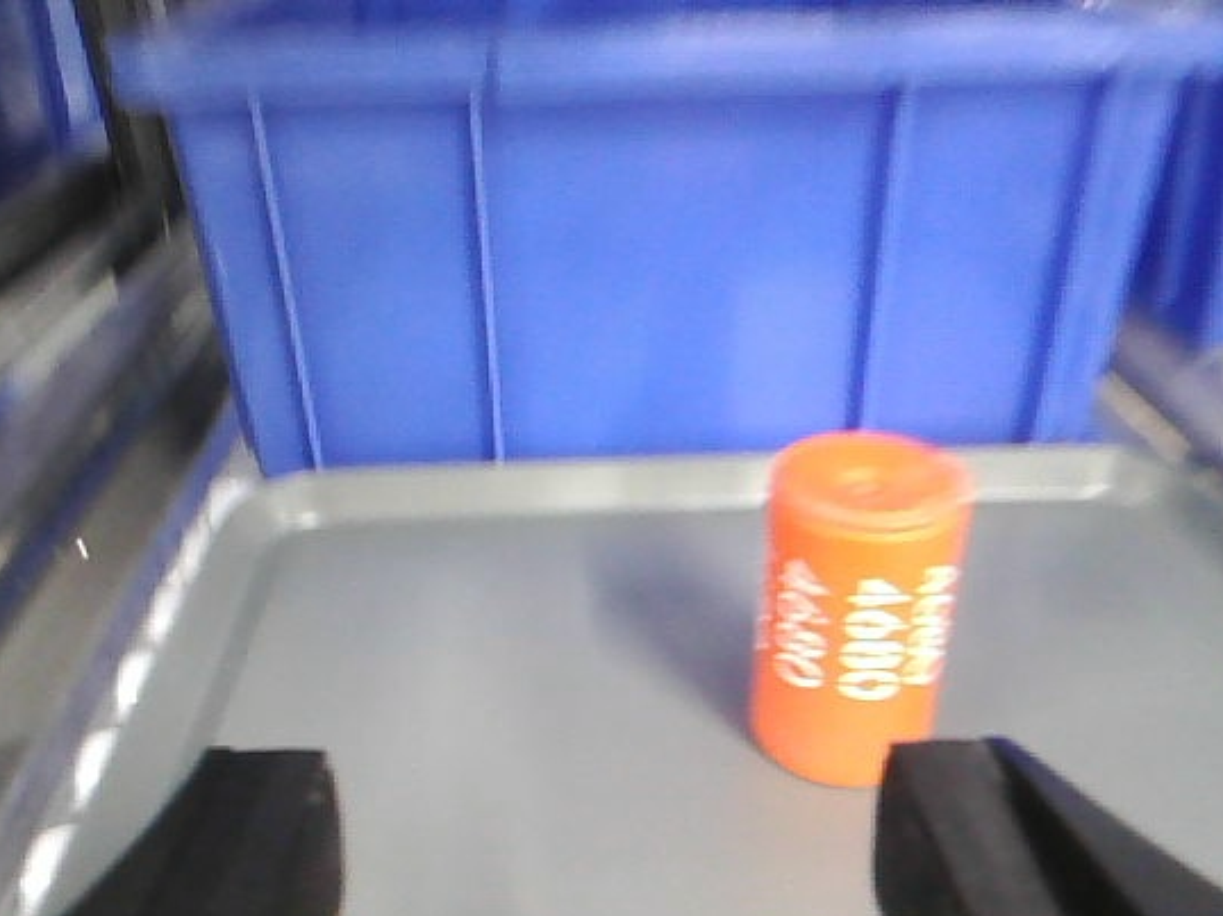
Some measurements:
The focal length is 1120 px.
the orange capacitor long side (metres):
0.09
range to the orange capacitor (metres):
0.25
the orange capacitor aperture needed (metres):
0.04
